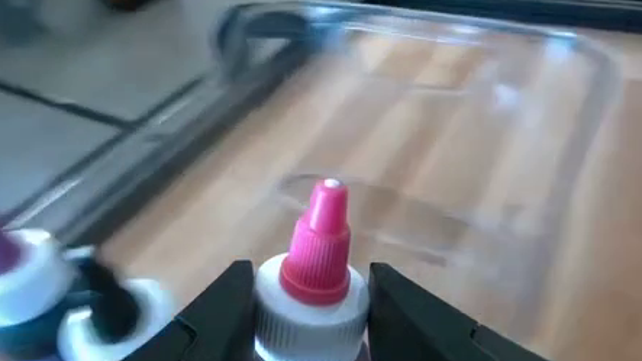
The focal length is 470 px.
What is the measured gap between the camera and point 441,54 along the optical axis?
443 mm

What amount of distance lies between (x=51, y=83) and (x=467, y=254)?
269.4 cm

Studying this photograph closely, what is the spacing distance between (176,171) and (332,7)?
0.265 metres

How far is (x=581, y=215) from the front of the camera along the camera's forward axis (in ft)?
0.904

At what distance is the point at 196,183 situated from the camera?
0.311 metres

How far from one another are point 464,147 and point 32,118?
2341 mm

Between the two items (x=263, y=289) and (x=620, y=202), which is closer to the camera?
(x=263, y=289)

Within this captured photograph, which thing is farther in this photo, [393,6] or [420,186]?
[393,6]

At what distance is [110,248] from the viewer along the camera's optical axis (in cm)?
26.6

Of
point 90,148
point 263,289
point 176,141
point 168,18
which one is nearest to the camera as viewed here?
point 263,289

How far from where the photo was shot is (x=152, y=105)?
216.9 centimetres

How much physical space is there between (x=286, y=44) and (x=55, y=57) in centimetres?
279.0

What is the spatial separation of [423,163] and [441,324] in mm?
250

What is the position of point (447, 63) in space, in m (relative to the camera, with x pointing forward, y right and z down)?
(0.427, 0.109, -0.102)

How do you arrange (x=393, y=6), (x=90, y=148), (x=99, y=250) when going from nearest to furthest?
(x=99, y=250) → (x=393, y=6) → (x=90, y=148)

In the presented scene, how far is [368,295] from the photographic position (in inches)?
3.93

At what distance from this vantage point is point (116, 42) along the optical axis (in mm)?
2786

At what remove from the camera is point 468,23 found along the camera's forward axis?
0.491 m

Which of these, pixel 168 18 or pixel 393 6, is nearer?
pixel 393 6

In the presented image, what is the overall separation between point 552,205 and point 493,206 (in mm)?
33

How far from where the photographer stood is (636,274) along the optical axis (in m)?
0.241

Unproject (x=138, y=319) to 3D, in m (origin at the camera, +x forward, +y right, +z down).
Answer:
(0.104, -0.043, 0.032)

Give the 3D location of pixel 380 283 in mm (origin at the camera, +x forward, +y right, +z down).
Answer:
(95, 12, 21)
